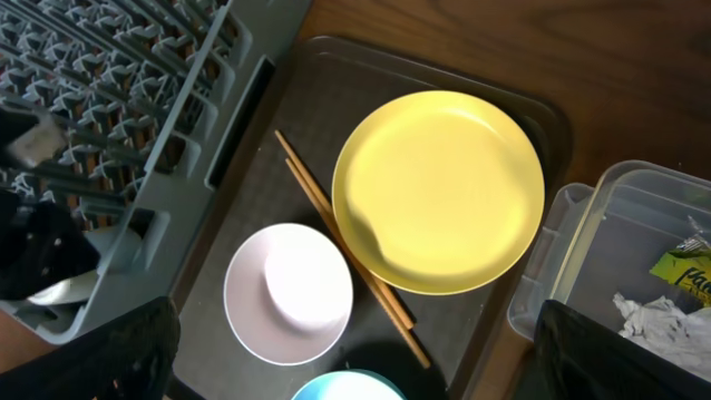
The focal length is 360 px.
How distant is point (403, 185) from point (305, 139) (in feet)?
0.380

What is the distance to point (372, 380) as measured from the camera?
31.0 cm

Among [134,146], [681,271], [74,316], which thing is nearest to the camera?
[681,271]

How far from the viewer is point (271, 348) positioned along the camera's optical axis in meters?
0.331

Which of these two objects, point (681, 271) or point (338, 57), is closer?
point (681, 271)

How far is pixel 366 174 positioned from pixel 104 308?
0.265 m

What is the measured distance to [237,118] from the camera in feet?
1.238

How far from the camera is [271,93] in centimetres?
39.7

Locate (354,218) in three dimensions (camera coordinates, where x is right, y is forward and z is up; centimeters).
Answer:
(-0.1, 35.4, -1.8)

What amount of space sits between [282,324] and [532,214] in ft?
0.824

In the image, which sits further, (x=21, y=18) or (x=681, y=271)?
(x=21, y=18)

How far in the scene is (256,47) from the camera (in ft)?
1.190

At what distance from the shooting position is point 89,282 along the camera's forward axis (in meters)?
0.301

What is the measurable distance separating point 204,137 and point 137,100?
0.138m

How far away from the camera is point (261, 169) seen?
38.9 centimetres

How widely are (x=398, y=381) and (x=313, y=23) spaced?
1.251 feet

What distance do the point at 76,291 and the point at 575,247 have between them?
1.220 ft

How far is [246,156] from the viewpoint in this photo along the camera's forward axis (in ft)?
1.287

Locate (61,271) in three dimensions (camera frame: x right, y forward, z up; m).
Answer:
(-0.214, 0.259, -0.052)

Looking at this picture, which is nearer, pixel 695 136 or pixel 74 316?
pixel 695 136

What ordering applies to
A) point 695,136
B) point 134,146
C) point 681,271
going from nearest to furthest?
1. point 681,271
2. point 695,136
3. point 134,146

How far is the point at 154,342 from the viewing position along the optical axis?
8.4cm

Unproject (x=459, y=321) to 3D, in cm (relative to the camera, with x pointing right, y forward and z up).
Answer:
(9.2, 32.1, -10.8)
